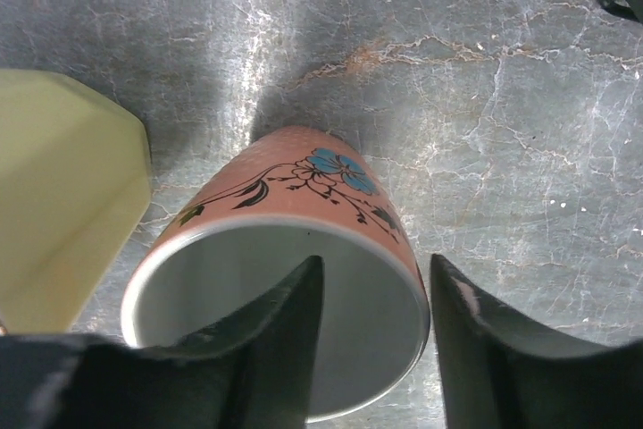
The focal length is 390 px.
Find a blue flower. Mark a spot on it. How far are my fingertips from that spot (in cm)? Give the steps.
Where the fingertips would meet: pixel (375, 264), depth ≈ 14.9 cm
Blue flower: pixel (329, 163), depth ≈ 12.2 cm
Ahead = object depth - fingertip depth = 12.2 - 14.9 = -2.7 cm
Right of the fingertips ≈ -1.4 cm
Down from the fingertips ≈ -3.5 cm
Total distance = √(ahead² + right² + down²) = √((-2.7)² + (-1.4)² + (-3.5)²) = 4.6 cm
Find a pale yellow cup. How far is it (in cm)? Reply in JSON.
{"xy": [58, 223], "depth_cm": 10.4}
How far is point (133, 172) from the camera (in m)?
0.151
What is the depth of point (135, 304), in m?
0.093
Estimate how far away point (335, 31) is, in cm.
16.0
